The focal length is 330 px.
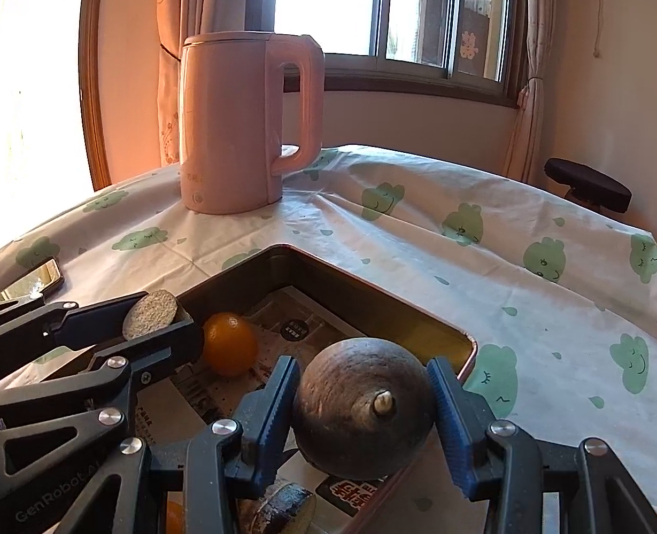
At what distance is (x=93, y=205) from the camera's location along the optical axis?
1.139 ft

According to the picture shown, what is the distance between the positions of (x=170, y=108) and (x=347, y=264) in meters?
0.83

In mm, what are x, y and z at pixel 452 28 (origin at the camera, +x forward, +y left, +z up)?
(1312, -616, 1282)

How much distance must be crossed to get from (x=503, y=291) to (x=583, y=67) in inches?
95.78

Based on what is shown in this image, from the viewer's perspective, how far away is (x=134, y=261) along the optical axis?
288mm

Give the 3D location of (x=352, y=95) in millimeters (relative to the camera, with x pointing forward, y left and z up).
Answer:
(1182, -80, 686)

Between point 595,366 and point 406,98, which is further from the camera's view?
point 406,98

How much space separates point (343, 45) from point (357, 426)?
1.45 m

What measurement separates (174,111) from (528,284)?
0.95 m

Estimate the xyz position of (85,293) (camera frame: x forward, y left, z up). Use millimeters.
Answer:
(245, 229, -22)

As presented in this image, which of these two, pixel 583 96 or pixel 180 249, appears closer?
pixel 180 249

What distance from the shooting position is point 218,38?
27.0 centimetres

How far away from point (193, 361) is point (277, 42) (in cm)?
32.0

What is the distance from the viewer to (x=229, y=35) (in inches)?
10.61

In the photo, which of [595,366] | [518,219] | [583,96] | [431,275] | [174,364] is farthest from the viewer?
[583,96]

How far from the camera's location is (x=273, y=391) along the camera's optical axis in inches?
3.69

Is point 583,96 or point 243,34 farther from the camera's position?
point 583,96

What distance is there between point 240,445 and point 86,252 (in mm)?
358

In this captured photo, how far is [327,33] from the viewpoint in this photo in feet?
3.57

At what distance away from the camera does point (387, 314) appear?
0.19 m

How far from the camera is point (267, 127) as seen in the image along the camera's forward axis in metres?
0.35

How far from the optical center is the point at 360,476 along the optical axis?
0.284 ft

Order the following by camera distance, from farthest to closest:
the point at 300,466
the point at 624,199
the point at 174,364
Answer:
the point at 624,199
the point at 300,466
the point at 174,364
